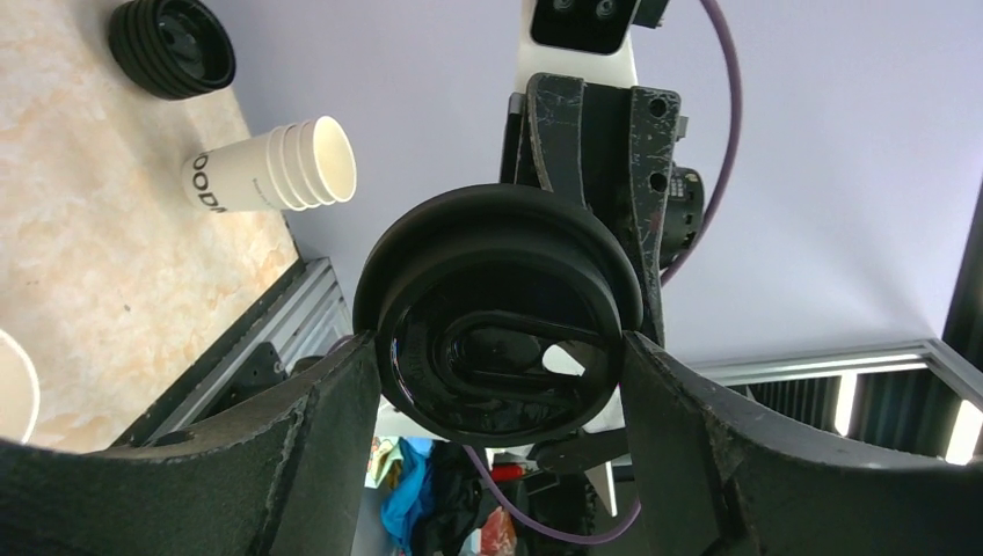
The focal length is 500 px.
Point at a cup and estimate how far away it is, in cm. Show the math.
Location: (226, 180)
Endpoints: (222, 147), (239, 211)
Apparent size = √((239 − 222)² + (211 − 147)²) = 66 px
Real size ≈ 6.7 cm
Depth = focal length × real size ÷ apparent size = 500 × 6.7 ÷ 66 = 50.8 cm
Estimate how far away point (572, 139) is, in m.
0.198
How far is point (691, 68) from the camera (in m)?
0.623
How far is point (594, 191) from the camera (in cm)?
21.4
